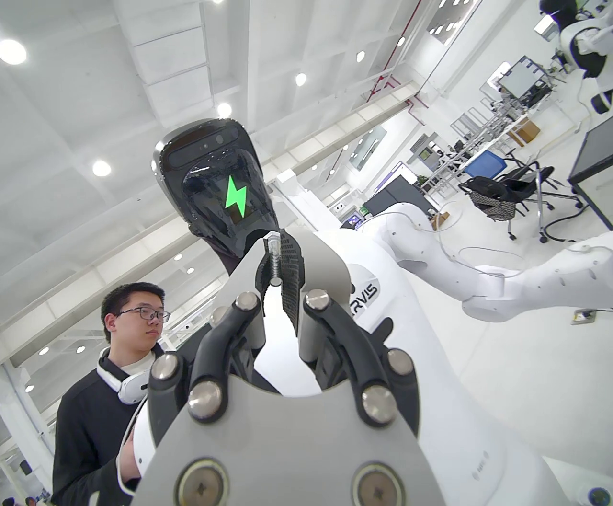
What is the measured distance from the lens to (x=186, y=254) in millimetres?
4647

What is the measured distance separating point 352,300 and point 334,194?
5976 millimetres

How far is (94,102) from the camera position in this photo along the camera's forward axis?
7.620 feet

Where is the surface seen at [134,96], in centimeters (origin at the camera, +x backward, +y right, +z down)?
(-253.3, -181.3, -174.0)

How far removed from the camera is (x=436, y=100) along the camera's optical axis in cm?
505.8

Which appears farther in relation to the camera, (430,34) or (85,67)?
(430,34)

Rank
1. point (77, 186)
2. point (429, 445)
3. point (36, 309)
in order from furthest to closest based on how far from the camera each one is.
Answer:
point (36, 309), point (77, 186), point (429, 445)

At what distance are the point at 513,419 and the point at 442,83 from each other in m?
6.22

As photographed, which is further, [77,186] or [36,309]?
[36,309]

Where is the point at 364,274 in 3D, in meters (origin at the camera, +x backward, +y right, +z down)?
(-0.292, 0.090, 0.035)

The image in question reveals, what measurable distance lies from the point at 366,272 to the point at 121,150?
368.9cm

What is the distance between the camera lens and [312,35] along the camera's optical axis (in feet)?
10.72

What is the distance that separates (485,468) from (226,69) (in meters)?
4.02

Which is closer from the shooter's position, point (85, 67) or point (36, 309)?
point (85, 67)

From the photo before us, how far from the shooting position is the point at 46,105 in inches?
80.39

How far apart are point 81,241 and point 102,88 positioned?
86.78 inches

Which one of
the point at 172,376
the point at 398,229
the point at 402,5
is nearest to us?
the point at 172,376

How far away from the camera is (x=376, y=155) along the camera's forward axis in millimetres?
5801

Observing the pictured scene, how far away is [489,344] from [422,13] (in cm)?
582.7

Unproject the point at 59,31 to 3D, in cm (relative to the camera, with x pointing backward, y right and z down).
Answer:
(-170.5, -199.0, -186.1)

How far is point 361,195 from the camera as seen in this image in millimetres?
5766

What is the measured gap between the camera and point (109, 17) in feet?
6.12

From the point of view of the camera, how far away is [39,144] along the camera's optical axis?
2197 millimetres
